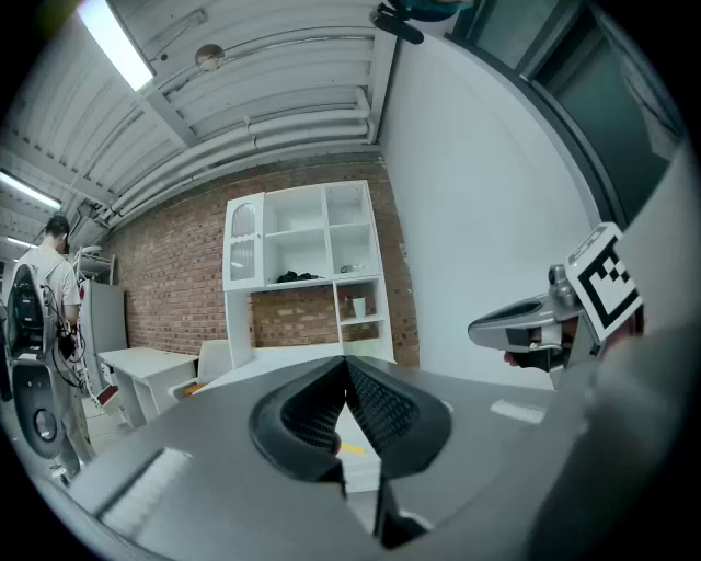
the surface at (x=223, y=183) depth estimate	1400 millimetres
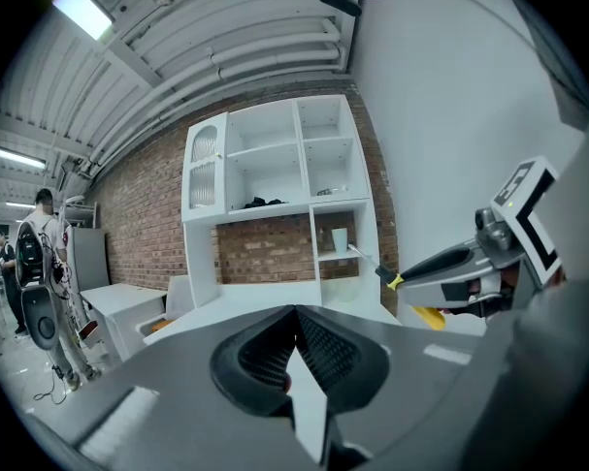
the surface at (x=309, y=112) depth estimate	784 millimetres
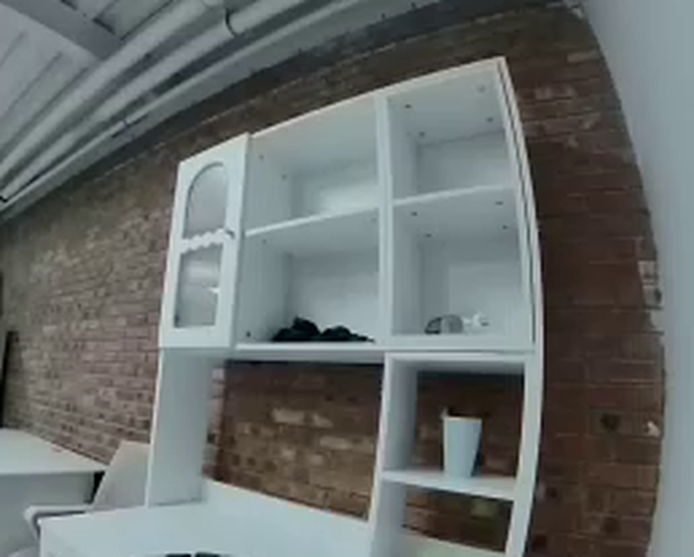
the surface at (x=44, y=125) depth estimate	1914 millimetres
